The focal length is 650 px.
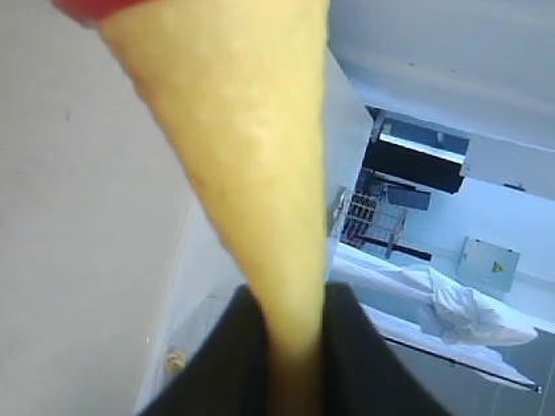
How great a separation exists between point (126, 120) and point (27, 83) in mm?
160

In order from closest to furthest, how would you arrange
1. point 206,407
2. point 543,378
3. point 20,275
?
1. point 206,407
2. point 20,275
3. point 543,378

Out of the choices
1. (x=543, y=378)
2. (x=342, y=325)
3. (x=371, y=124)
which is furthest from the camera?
(x=543, y=378)

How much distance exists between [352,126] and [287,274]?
175.5 centimetres

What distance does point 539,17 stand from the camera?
1051mm

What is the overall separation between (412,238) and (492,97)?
3.298 meters

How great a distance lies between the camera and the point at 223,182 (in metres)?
0.101

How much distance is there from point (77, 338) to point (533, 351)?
4112mm

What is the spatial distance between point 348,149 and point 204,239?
969 mm

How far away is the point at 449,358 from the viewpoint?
3075 mm

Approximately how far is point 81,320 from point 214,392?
2.110ft

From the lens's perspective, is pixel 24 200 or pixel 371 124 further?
pixel 371 124

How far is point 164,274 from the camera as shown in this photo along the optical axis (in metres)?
0.861

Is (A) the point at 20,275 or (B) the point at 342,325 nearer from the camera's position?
(B) the point at 342,325

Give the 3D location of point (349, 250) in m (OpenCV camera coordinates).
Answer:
(0.358, 0.209, 3.249)

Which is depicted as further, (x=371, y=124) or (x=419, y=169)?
(x=419, y=169)

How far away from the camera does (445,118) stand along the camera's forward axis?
6.331ft

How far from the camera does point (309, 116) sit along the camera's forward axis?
10.1cm

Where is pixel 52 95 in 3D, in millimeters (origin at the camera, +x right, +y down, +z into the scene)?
(-186, -93, 536)

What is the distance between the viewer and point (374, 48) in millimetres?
1454

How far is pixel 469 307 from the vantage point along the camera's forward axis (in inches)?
118.78

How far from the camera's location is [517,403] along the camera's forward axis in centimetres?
435.5

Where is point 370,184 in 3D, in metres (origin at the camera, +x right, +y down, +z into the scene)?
(0.696, -0.178, 4.834)
